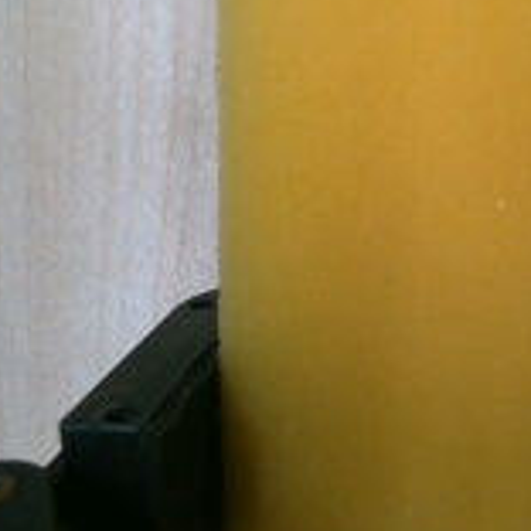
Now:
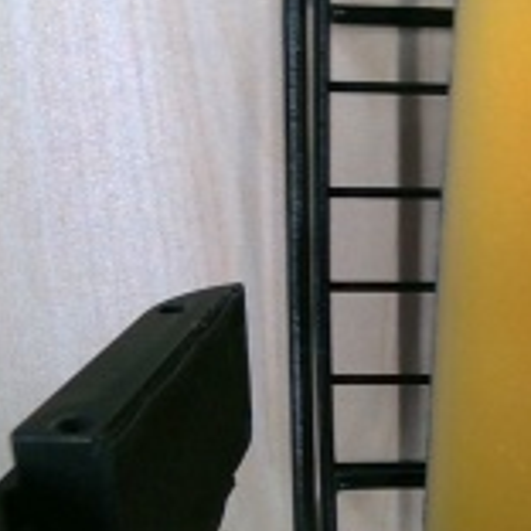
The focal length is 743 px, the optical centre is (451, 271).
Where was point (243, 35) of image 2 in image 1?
out of view
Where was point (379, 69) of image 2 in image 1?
out of view
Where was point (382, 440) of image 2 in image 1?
out of view
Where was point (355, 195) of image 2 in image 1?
out of view
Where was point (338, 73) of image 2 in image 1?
out of view
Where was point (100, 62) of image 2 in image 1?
out of view
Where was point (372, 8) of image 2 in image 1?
out of view
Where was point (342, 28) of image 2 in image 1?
out of view
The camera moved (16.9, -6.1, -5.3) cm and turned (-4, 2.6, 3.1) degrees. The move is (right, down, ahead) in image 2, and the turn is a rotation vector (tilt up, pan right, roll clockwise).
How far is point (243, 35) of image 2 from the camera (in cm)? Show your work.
In image 1: out of view, so can't triangulate
Depth ~ 15.9 cm
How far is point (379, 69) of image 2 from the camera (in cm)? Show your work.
In image 1: out of view, so can't triangulate
Depth ~ 16.2 cm
